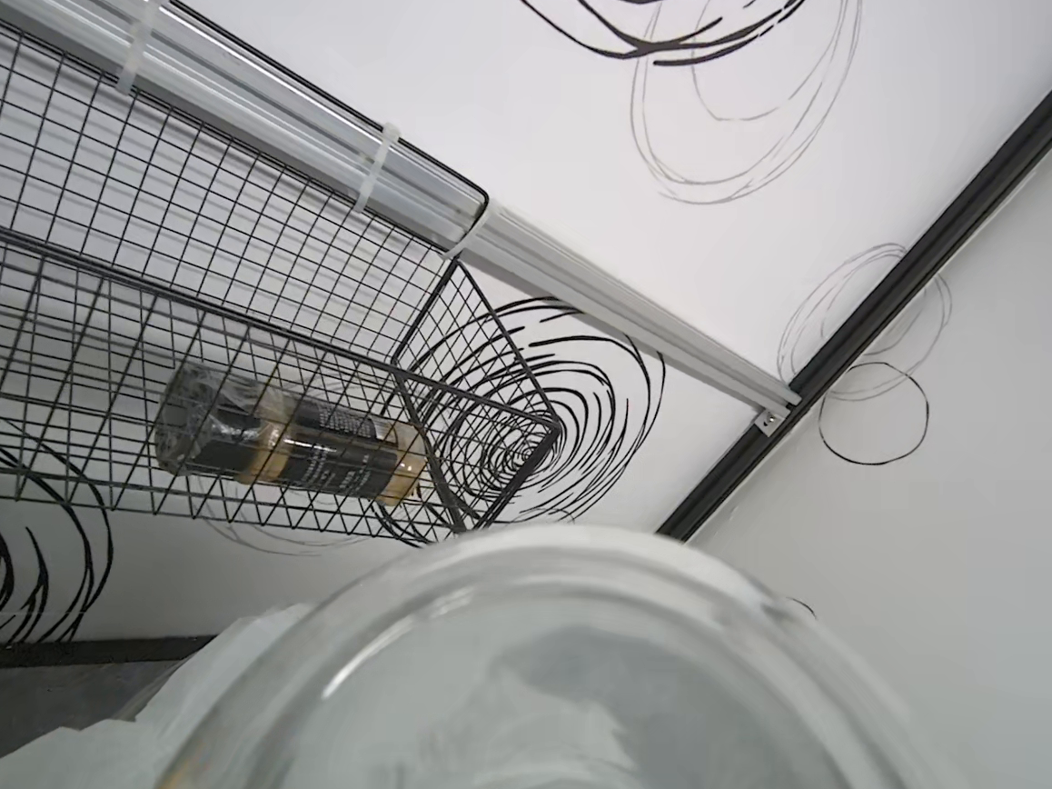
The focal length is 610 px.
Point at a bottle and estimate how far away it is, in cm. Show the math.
Location: (243, 428)
Edges: (284, 485), (298, 393)
Span in the image = sqrt((298 - 284)^2 + (485 - 393)^2) = 93 px
True span: about 3.7 cm
Depth = focal length * true span / span in the image = 610 * 3.7 / 93 = 24.3 cm
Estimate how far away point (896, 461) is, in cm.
68.3
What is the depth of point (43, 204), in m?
0.280
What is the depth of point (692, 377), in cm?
65.6
